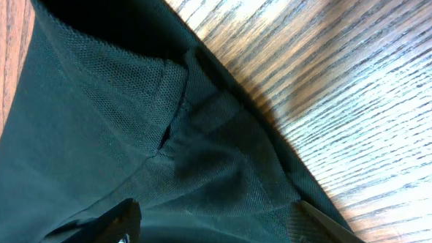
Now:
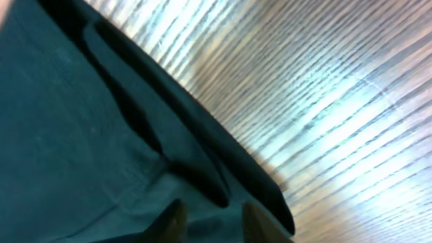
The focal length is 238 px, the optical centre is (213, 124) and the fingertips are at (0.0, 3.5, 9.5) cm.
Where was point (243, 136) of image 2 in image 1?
[324, 180]
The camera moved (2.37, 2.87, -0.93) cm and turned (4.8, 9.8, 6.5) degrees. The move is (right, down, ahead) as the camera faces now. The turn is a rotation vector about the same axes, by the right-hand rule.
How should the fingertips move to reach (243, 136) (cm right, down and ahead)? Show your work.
Same point in image 1: (324, 180)
Lens distortion: small
Corrected for the turn = (324, 180) rotated by (-4.8, -9.8, -6.5) degrees = (286, 187)
Disparity in y = 187 - 136 = 51 px
Pixels from centre = 187 - 124 = 63 px
Depth = (focal length * move down - pixels from centre * move ahead) / disparity = (238 * 2.87 - 63 * (-0.93)) / 51 = (683.06 - (-58.59)) / 51 = 741.65 / 51 = 14.5 cm
Right of the camera = (x - centre x) * depth / focal length = (243 - 213) * 14.5 / 238 = 1.8 cm
Down from the camera = (y - centre y) * depth / focal length = (136 - 124) * 14.5 / 238 = 0.7 cm
Offset = (right, down, depth) - fingertips = (1.8, 0.7, 14.5) - (0.0, 3.5, 9.5) = (1.8, -2.8, 5.0) cm
Would closing now pinch that exact spot? no
